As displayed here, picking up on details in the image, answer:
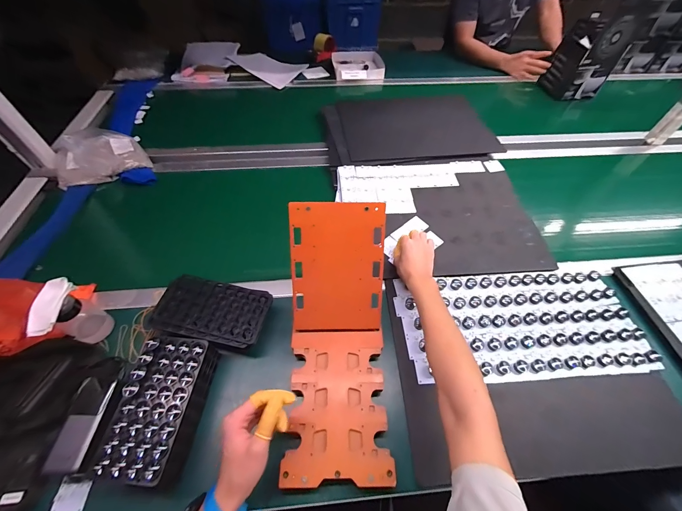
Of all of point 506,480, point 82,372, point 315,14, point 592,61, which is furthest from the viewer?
point 315,14

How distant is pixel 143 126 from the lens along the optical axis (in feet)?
3.305

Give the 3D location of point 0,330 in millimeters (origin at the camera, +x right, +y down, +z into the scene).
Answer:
(-568, 125, 481)

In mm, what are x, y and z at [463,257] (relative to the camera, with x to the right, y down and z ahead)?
(289, 5, 682)

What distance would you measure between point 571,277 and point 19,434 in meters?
1.033

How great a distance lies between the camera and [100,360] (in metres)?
0.509

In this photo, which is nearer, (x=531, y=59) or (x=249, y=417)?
(x=249, y=417)

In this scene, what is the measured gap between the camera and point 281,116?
1.220 meters

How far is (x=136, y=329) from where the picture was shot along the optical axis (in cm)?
56.3

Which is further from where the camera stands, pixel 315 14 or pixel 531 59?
pixel 315 14

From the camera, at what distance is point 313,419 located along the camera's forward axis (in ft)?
1.509

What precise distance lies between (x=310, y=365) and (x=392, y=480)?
206 mm

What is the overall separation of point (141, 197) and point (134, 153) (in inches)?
5.21

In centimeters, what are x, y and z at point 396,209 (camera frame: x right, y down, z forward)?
(14.3, -11.8, 74.8)

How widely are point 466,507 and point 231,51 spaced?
62.52 inches

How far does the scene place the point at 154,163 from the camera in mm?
854

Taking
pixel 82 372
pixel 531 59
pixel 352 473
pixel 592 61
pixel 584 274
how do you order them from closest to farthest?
pixel 352 473 → pixel 82 372 → pixel 584 274 → pixel 592 61 → pixel 531 59

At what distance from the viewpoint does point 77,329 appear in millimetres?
545

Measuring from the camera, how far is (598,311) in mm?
597

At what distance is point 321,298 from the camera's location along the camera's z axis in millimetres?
518

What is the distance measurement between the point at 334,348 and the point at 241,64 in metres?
1.155

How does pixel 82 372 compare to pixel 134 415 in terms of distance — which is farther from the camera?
pixel 82 372

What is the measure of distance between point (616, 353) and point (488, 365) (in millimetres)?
253
